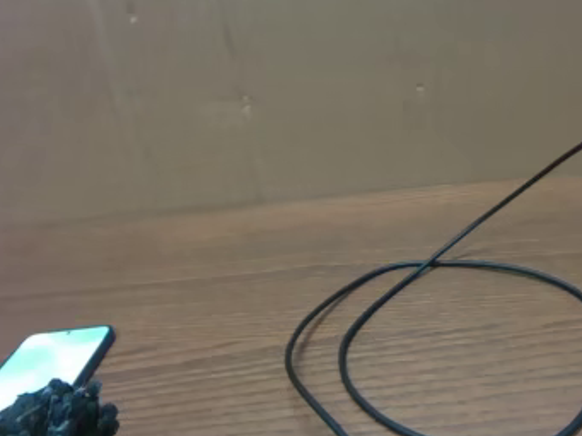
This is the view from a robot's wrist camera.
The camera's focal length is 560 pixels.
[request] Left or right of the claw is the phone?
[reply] left
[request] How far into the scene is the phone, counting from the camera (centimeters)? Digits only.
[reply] 42.4
